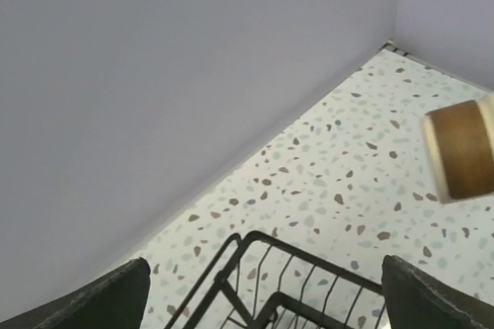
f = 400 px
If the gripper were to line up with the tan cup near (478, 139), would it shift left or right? right
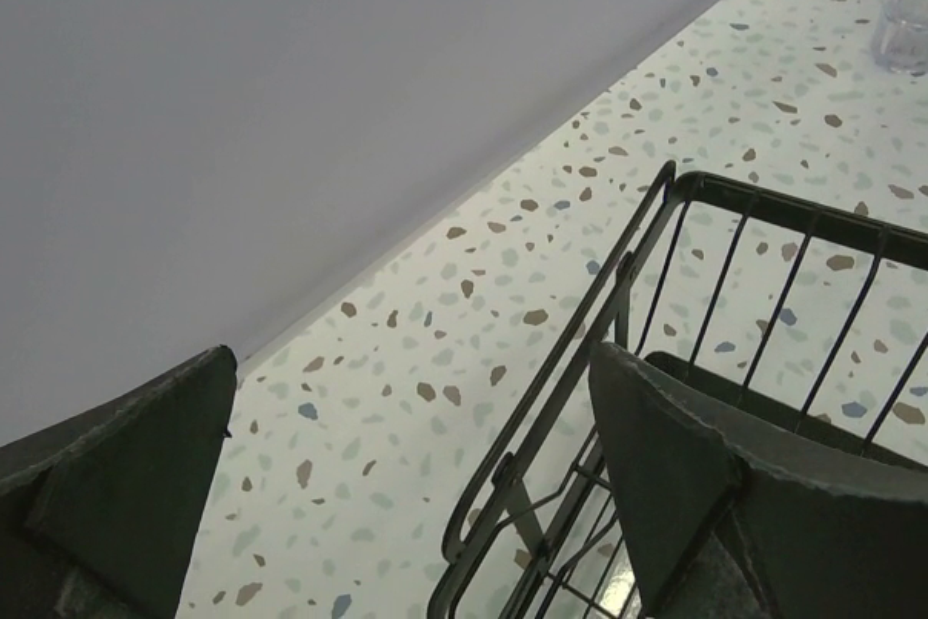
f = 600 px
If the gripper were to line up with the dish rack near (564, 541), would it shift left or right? right
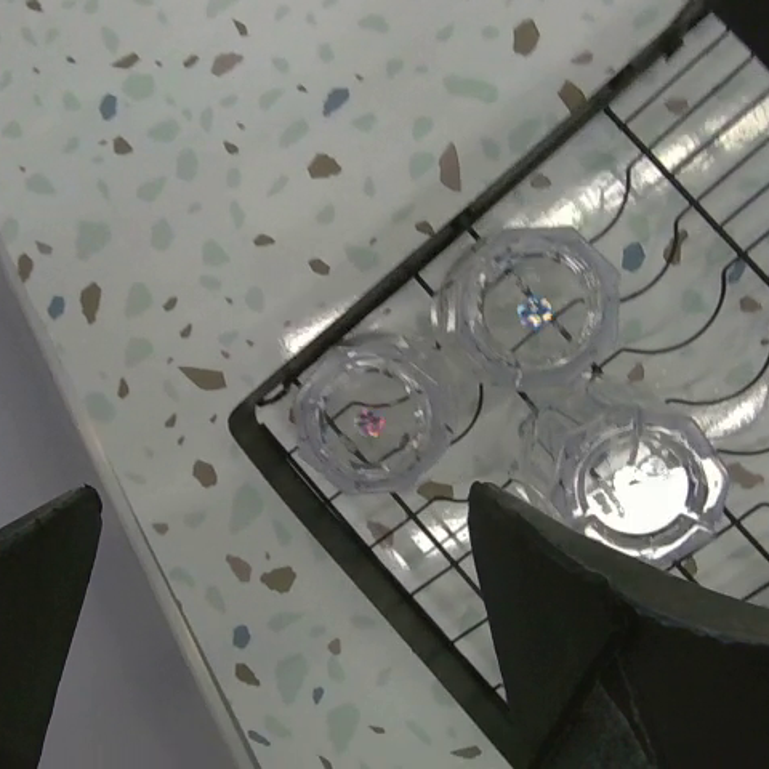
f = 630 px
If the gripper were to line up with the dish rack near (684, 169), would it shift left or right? right
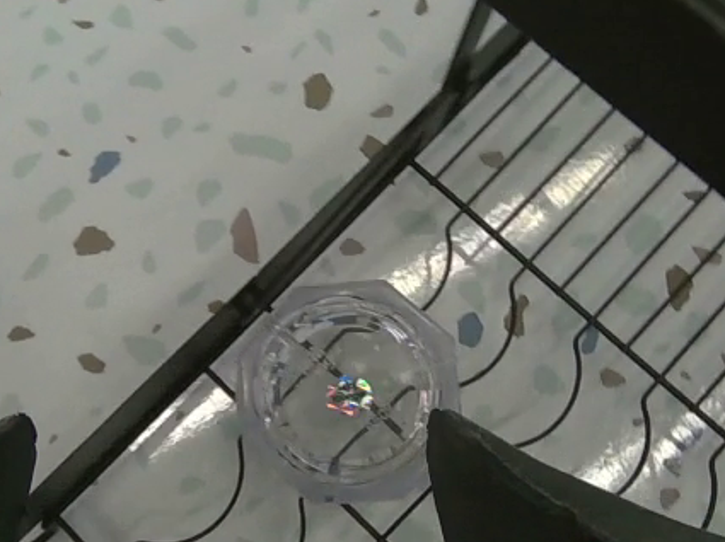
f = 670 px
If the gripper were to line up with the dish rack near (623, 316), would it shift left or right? right
